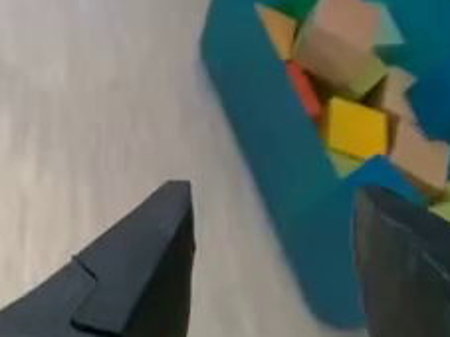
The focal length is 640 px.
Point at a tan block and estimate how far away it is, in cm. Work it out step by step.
Position in the image: (417, 155)
Endpoints: (392, 146), (446, 176)
Apparent span = √((446 − 392)² + (176 − 146)²) = 62 px
Actual span ≈ 3.0 cm
Depth = focal length × actual span / apparent span = 640 × 3.0 / 62 = 31.0 cm
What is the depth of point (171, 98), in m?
0.328
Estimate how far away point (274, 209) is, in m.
0.299
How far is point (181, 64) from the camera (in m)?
0.341
